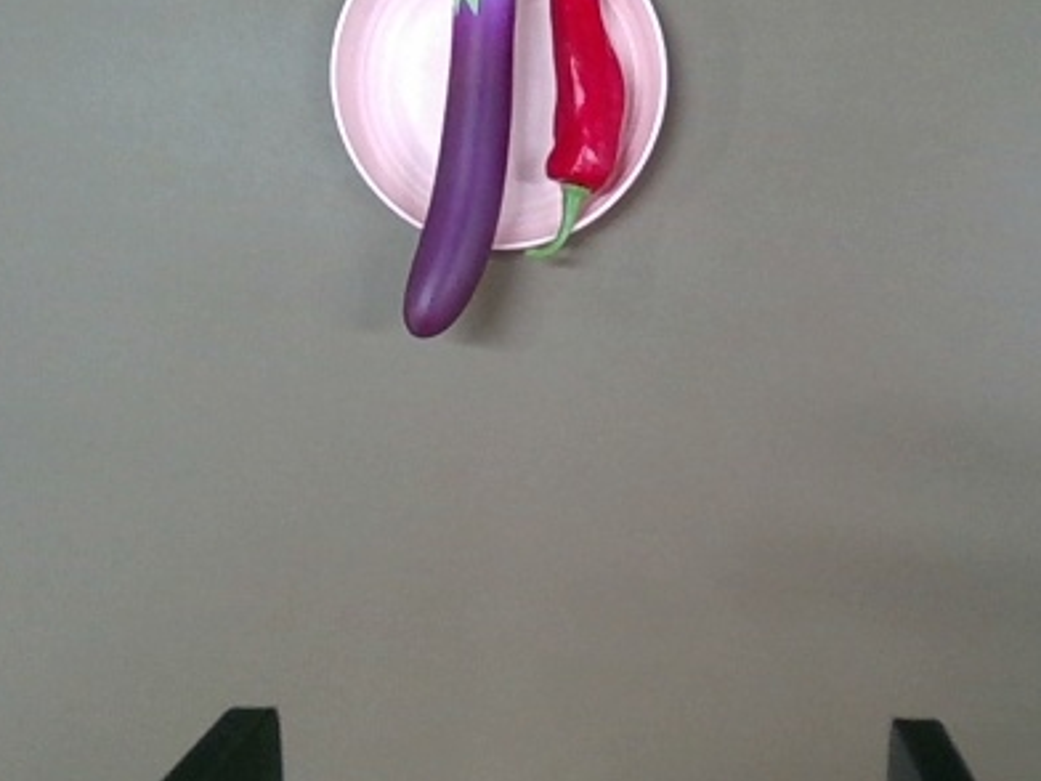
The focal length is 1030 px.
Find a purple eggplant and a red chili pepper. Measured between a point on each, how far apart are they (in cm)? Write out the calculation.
Purple eggplant: pixel (463, 219), depth ~ 57.6 cm
Red chili pepper: pixel (585, 65), depth ~ 58.5 cm
Gap in the image plane ~ 11.2 cm
Depth gap = 58.5 - 57.6 = 0.9 cm
Straight-line distance = sqrt(gap in the image plane**2 + depth gap**2) = sqrt(11.2**2 + 0.9**2) = 11.2 cm
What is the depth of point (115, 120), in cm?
63.4
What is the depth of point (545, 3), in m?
0.61
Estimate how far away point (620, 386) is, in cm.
65.0
